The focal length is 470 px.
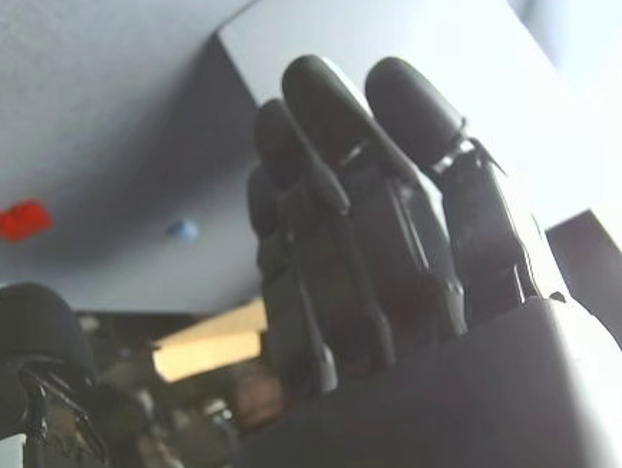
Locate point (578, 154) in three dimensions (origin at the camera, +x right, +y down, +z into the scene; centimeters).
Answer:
(13.1, -3.9, 23.2)

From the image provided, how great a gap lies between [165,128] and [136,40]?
0.08m

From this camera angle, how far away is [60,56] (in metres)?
0.27

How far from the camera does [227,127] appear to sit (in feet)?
1.31

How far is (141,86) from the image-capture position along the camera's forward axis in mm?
318

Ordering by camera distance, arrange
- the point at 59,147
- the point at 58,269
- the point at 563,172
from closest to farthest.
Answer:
the point at 563,172
the point at 59,147
the point at 58,269

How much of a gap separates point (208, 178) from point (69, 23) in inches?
8.17

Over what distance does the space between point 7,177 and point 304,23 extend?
0.714 ft

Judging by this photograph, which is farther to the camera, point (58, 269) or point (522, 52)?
point (58, 269)

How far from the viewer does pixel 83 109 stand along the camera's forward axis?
1.017 feet

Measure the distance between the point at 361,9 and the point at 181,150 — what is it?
0.18 m

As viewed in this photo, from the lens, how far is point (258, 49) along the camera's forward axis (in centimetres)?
29.5

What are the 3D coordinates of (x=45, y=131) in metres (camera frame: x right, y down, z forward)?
(-0.165, -0.062, 0.309)

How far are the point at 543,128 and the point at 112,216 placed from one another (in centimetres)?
35.2

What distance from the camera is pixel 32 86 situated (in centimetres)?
27.8

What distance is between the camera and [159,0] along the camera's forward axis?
0.890 feet

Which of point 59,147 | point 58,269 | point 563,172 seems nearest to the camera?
point 563,172

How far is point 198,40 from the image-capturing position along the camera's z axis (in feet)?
1.01

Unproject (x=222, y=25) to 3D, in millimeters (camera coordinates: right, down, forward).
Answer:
(-53, -125, 306)

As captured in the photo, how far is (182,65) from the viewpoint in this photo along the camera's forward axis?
31.9cm

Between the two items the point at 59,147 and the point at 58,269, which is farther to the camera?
the point at 58,269

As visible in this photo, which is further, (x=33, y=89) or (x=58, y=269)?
(x=58, y=269)

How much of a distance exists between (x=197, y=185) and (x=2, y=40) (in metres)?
0.22
